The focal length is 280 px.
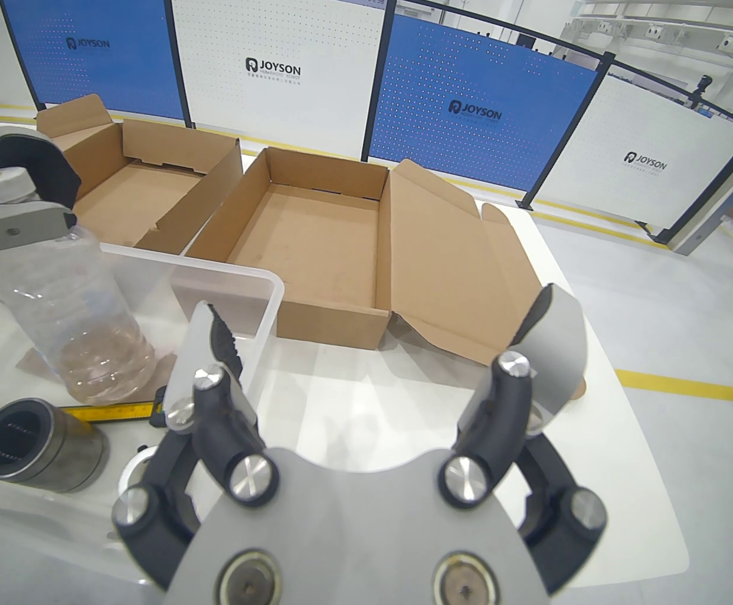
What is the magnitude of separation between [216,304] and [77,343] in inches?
4.23

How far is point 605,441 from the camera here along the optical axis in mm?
298

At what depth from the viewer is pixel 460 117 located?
2.016m

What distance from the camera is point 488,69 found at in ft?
5.815

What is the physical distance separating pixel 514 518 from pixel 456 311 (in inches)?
7.65

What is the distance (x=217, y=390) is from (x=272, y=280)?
0.561 ft

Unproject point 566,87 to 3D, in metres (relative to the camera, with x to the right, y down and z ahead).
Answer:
(1.384, -1.483, 1.782)

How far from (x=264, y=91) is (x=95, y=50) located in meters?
1.396

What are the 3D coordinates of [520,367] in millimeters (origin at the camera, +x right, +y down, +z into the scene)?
(40, 17, 73)

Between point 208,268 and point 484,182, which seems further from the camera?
point 484,182

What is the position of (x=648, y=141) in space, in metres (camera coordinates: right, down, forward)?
(2.168, -1.221, 1.952)

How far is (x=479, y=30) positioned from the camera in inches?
67.55

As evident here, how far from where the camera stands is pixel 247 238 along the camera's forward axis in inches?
15.63

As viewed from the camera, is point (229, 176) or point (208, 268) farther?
point (229, 176)

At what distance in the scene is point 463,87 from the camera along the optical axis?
1873 millimetres

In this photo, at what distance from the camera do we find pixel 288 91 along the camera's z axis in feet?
6.540

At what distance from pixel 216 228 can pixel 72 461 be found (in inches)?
9.95

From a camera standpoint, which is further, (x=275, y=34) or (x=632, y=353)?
(x=275, y=34)

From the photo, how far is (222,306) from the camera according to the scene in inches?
10.60

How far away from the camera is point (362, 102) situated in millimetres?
2017

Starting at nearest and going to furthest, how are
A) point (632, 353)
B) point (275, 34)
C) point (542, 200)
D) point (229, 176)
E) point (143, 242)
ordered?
1. point (143, 242)
2. point (229, 176)
3. point (632, 353)
4. point (275, 34)
5. point (542, 200)

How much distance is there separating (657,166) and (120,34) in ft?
14.044

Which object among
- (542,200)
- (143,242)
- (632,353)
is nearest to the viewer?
(143,242)
